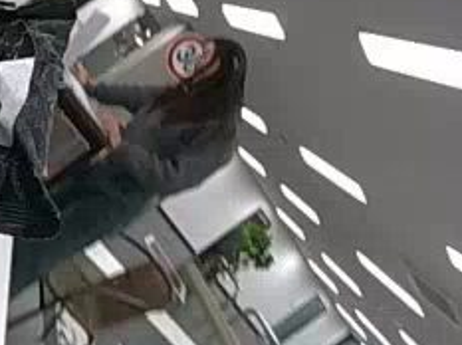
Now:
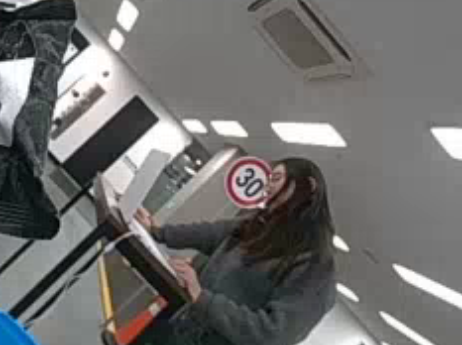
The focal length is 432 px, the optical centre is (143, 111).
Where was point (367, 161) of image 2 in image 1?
[300, 55]
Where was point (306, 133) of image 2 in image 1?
[251, 20]
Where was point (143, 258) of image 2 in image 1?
[75, 110]
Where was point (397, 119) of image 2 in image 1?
[334, 20]
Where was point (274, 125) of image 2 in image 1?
[224, 7]
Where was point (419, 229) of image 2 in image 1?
[327, 120]
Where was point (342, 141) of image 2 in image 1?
[282, 34]
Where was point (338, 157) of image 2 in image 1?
[275, 49]
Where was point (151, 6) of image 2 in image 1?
out of view
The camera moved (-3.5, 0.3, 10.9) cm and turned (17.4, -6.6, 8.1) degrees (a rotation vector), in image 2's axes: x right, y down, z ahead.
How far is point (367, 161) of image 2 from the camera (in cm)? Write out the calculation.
Same point in image 1: (300, 55)
Lens distortion: small
With the camera's turn undone = (300, 55) rotated by (-17.4, 6.6, -8.1) degrees = (358, 161)
Parallax in x = 358 - 367 = -9 px, too small to triangulate
Estimated depth ~ 387.6 cm
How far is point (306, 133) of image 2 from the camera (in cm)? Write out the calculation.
Same point in image 1: (251, 20)
Lens distortion: small
With the camera's turn undone = (251, 20) rotated by (-17.4, 6.6, -8.1) degrees = (298, 133)
Parallax in x = 298 - 306 = -8 px, too small to triangulate
Estimated depth ~ 449.8 cm
